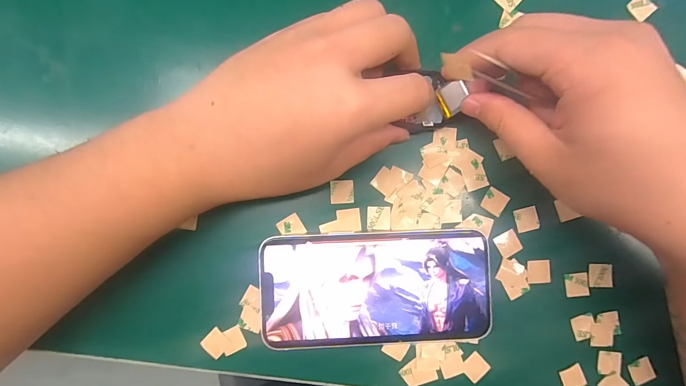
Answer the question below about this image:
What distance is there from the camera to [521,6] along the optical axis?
22.9cm

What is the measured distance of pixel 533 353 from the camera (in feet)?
0.744

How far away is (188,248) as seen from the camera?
220mm

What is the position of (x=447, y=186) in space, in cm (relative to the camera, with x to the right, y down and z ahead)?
(6.9, -0.5, 22.5)

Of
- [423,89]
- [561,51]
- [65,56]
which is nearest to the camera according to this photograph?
[561,51]

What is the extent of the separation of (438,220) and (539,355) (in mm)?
112

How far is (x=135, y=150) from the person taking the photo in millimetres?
162

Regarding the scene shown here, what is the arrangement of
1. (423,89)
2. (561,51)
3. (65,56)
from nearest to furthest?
(561,51), (423,89), (65,56)

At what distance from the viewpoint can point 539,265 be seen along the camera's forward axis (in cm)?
22.8

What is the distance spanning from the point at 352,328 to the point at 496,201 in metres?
0.125

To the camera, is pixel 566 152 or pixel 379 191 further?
pixel 379 191

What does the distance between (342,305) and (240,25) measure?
0.192m

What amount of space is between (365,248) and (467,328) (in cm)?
8.3

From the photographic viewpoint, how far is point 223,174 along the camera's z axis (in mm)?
165

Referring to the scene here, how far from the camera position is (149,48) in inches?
8.74

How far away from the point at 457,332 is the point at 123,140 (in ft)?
0.717

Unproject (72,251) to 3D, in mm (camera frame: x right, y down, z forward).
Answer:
(-131, 28, 167)

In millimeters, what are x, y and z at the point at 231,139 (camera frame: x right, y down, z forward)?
(-52, -25, 160)

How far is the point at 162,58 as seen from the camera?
22.3 centimetres

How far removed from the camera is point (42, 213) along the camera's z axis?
6.24 inches

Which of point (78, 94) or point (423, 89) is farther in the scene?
point (78, 94)

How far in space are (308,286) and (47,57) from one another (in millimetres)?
223
